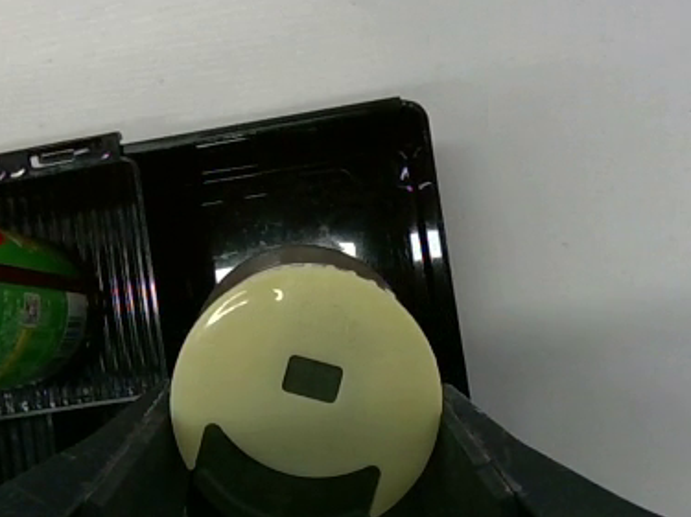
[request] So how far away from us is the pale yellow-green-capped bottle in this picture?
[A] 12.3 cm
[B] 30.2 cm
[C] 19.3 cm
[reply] A
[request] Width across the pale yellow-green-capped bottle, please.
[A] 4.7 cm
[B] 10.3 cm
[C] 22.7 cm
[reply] A
